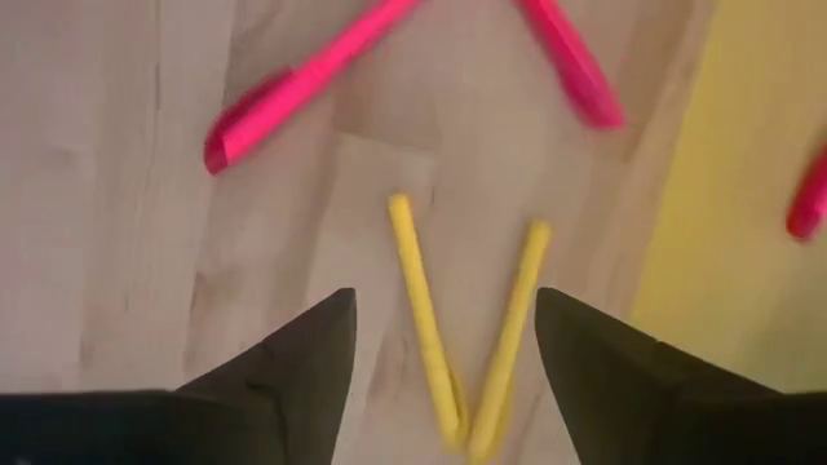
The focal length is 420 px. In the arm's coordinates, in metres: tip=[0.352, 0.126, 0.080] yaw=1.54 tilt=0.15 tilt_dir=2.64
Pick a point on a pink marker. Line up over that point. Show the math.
Pink marker: pixel (587, 88)
Spot straight below the gripper: (419, 230)
Gap right in the picture ≈ 0.072 m
Gap up in the picture ≈ 0.064 m
Picture right, in the arm's axes = (cos(yaw), sin(yaw)) = (cos(1.54), sin(1.54)) = (0.031, 1.000)
Picture up, in the arm's axes = (-sin(yaw), cos(yaw)) = (-1.000, 0.031)
Move = gap right × picture right + gap up × picture up = 0.072 × (0.031, 1.000) + 0.064 × (-1.000, 0.031) = (-0.062, 0.074) m
Goal = tip + move = (0.352, 0.126) + (-0.062, 0.074) = (0.290, 0.200) m
Length of the move = √((-0.062)² + 0.074²) = 0.097 m
Lined up before the move (within 0.02 m)? 0.097 ≥ 0.02, so no
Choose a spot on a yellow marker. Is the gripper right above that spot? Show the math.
Yellow marker: pixel (495, 406)
Spot straight below the gripper: (419, 230)
Gap right in the picture ≈ 0.042 m
Gap up in the picture ≈ -0.096 m
Picture right, in the arm's axes = (cos(yaw), sin(yaw)) = (cos(1.54), sin(1.54)) = (0.031, 1.000)
Picture up, in the arm's axes = (-sin(yaw), cos(yaw)) = (-1.000, 0.031)
Move = gap right × picture right + gap up × picture up = 0.042 × (0.031, 1.000) + (-0.096) × (-1.000, 0.031) = (0.097, 0.039) m
Goal = tip + move = (0.352, 0.126) + (0.097, 0.039) = (0.449, 0.165) m
Length of the move = √(0.097² + 0.039²) = 0.105 m
Lined up (within 0.02 m)? 0.105 ≥ 0.02, so no
